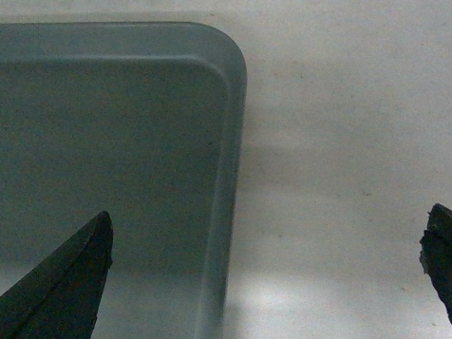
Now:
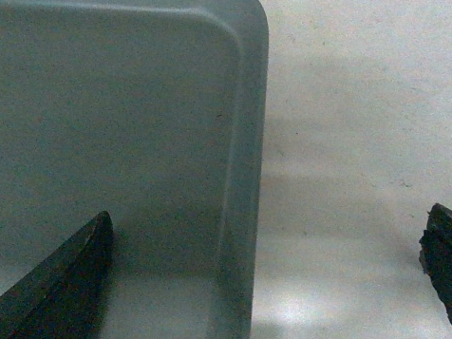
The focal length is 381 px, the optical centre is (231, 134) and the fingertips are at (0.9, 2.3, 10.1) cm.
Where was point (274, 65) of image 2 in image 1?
[259, 96]
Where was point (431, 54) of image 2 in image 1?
[395, 79]
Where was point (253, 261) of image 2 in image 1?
[228, 253]
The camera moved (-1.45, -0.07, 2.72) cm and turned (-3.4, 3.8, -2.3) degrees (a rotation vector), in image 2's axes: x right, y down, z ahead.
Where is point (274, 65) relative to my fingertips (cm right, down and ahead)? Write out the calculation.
In image 1: (259, 96)
Lens distortion: small
Without the rotation = (259, 96) rotated by (3.4, -3.8, 2.3) degrees = (236, 74)
Disparity in x = 236 − 274 = -38 px
Pixels from centre = 236 − 231 = 5 px
Depth = (focal length × move right − pixels from centre × move ahead) ÷ disparity = (381 × (-1.45) − 5 × 2.72) ÷ (-38) = (-552.45 − 13.6) ÷ (-38) = -566.05 ÷ (-38) = 14.9 cm
Right of the camera = (x − centre x) × depth ÷ focal length = (274 − 231) × 14.9 ÷ 381 = 1.7 cm
Down from the camera = (y − centre y) × depth ÷ focal length = (65 − 134) × 14.9 ÷ 381 = -2.7 cm
From the fingertips = (right, down, depth) − fingertips = (1.7, -2.7, 14.9) − (0.9, 2.3, 10.1) = (0.8, -5.0, 4.8) cm
Would closing now pinch that exact spot? no
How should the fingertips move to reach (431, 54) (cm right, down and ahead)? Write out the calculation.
In image 1: (395, 79)
Lens distortion: small
Without the rotation = (395, 79) rotated by (3.4, -3.8, 2.3) degrees = (370, 63)
Disparity in x = 370 − 431 = -61 px
Pixels from centre = 370 − 231 = 139 px
Depth = (focal length × move right − pixels from centre × move ahead) ÷ disparity = (381 × (-1.45) − 139 × 2.72) ÷ (-61) = (-552.45 − 378.08) ÷ (-61) = -930.53 ÷ (-61) = 15.3 cm
Right of the camera = (x − centre x) × depth ÷ focal length = (431 − 231) × 15.3 ÷ 381 = 8.0 cm
Down from the camera = (y − centre y) × depth ÷ focal length = (54 − 134) × 15.3 ÷ 381 = -3.2 cm
From the fingertips = (right, down, depth) − fingertips = (8.0, -3.2, 15.3) − (0.9, 2.3, 10.1) = (7.1, -5.5, 5.2) cm
Would closing now pinch that exact spot? no
